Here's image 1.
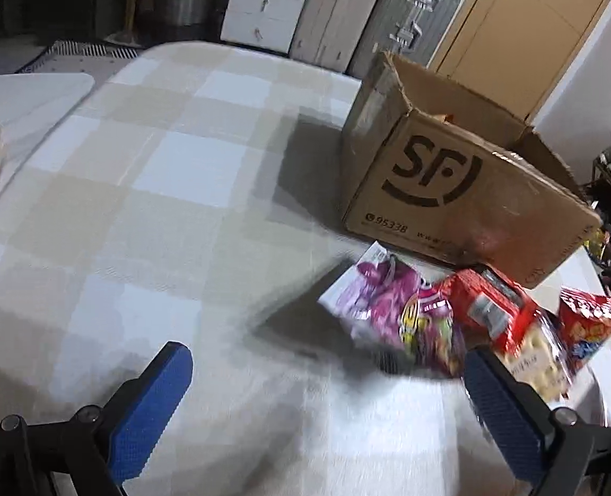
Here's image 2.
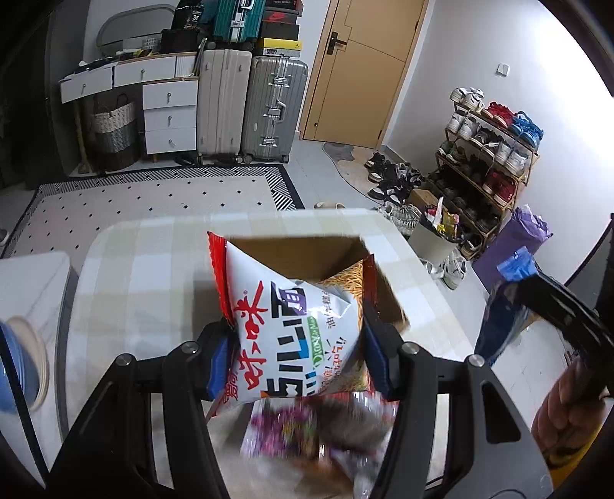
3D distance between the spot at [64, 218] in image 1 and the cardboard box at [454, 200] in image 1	30.9 cm
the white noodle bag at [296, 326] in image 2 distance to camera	8.6 cm
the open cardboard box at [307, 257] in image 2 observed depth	43.4 cm
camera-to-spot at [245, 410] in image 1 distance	17.2 cm
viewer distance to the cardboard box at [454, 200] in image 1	23.0 cm
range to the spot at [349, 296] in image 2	10.2 cm
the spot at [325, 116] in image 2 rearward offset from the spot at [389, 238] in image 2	184.1 cm
